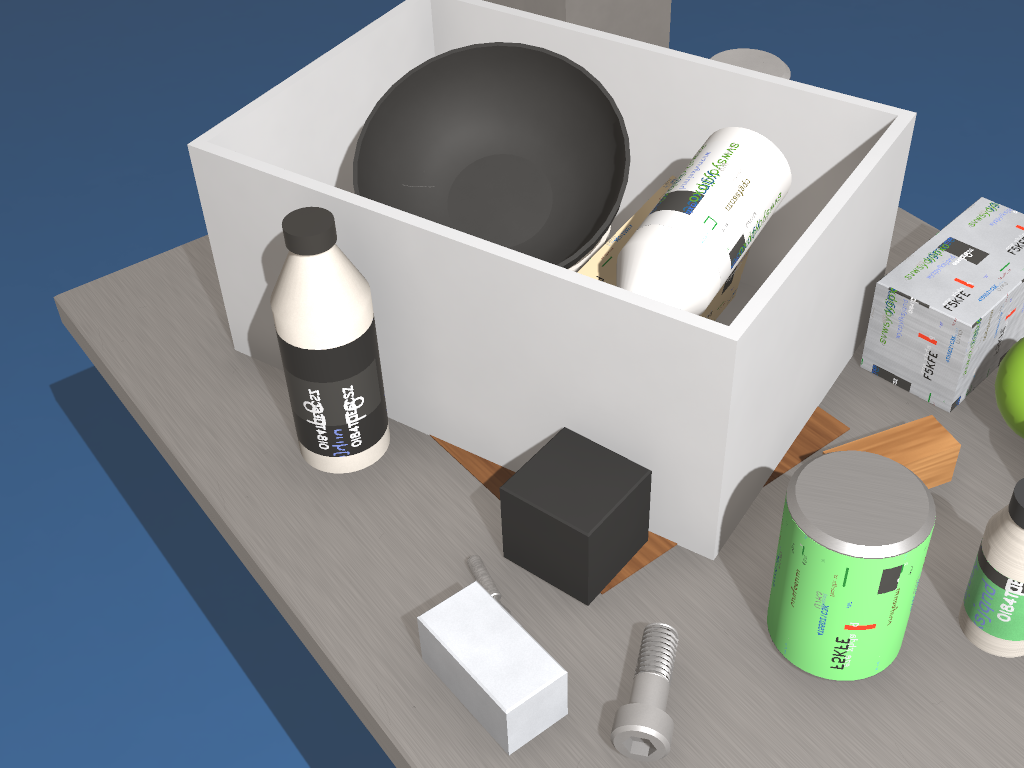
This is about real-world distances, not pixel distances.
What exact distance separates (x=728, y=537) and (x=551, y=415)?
0.130 metres

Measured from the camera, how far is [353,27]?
2.675m

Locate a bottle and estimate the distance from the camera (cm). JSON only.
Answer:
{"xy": [329, 348], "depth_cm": 76.0}

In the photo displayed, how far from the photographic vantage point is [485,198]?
89.5 cm

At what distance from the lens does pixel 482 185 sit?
0.898 meters

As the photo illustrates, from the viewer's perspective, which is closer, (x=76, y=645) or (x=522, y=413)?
(x=522, y=413)

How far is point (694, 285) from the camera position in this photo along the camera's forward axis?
2.509 ft

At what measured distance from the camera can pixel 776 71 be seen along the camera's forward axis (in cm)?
95.4

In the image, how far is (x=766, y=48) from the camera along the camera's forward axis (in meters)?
2.547

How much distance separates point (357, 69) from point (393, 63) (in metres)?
0.043

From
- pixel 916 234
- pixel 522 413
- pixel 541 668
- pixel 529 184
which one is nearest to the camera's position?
pixel 541 668

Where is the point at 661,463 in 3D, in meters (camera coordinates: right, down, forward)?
(0.086, 0.046, 0.740)

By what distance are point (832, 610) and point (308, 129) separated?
0.486 m

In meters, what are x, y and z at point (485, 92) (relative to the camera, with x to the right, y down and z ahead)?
(-0.019, -0.203, 0.899)

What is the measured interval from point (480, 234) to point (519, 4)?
5.469ft

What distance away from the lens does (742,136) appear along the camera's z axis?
81.6cm

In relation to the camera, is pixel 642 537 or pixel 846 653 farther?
pixel 642 537

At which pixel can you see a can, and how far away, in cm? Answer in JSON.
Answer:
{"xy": [848, 563], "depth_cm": 63.2}

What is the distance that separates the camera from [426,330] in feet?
2.588
